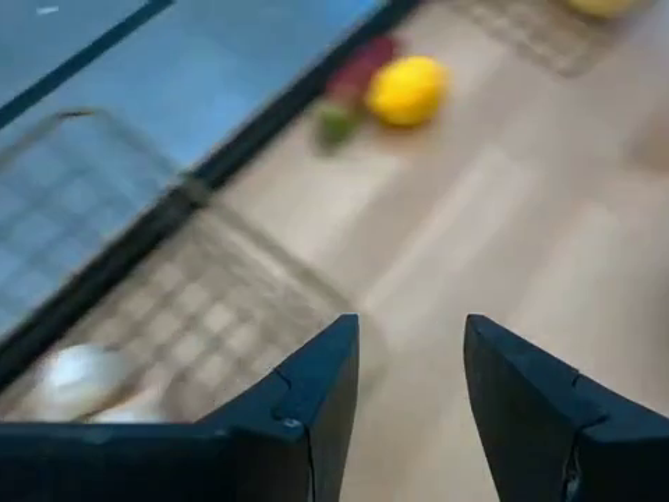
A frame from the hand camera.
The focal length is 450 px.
From where this photo was taken, how far away is the whitish bulb at (x=75, y=379)?
a. 0.09 m b. 0.16 m c. 0.28 m d. 0.05 m
Answer: c
From the camera's point of view, is pixel (x=342, y=434) more than 0.04 m away?
a. Yes b. No
Answer: a
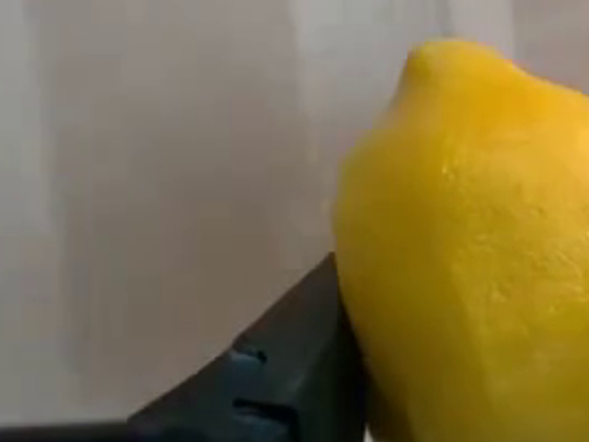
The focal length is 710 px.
From where this photo was taken, how far away is the bumpy yellow lemon at (x=522, y=252)?
a. 0.13 m b. 0.08 m c. 0.24 m
Answer: b
From the camera's point of view, is pixel (x=309, y=73) more than 0.3 m away?
a. Yes b. No
Answer: b
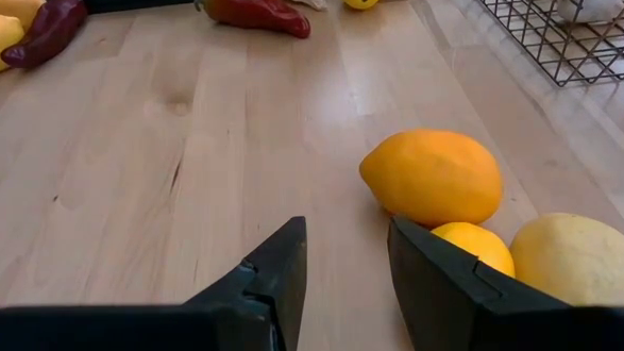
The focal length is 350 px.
From where this photo was taken, how far away is the orange fruit at (x=432, y=176)?
a. 0.10 m b. 0.18 m
Answer: b
From the camera's point of view, is the whitish bulb at (x=591, y=0) more than 0.68 m away?
a. No b. Yes
Answer: a
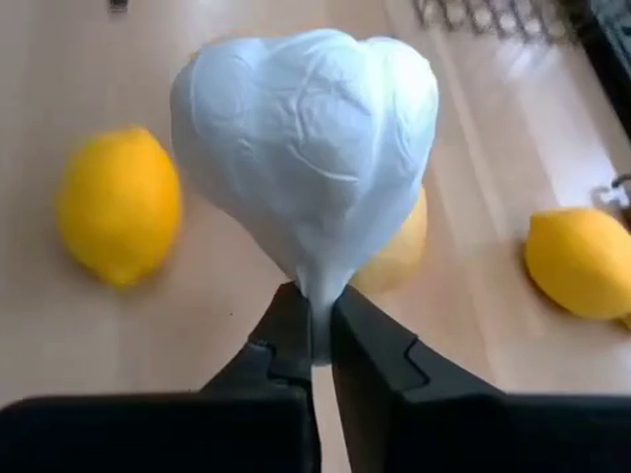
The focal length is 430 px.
From where this photo was taken, how far away is the whitish garlic bulb at (x=308, y=145)?
a. 0.08 m b. 0.06 m
Answer: a
From the camera's point of view, is pixel (x=618, y=135) more than 0.1 m away?
a. No b. Yes
Answer: b
